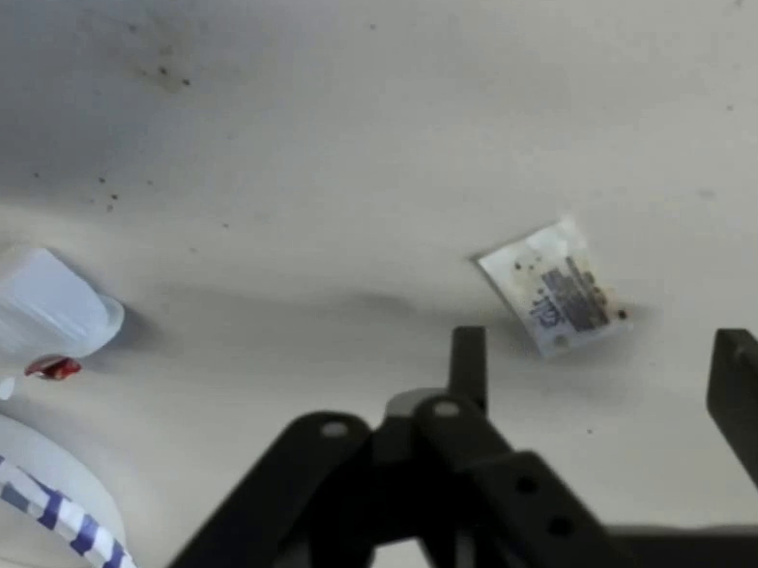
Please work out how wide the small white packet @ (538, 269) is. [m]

around 0.024 meters

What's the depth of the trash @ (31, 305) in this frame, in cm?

around 18.9 centimeters

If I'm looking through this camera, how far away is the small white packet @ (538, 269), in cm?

around 18.5 centimeters

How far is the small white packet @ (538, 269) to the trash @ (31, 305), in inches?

around 5.3 inches

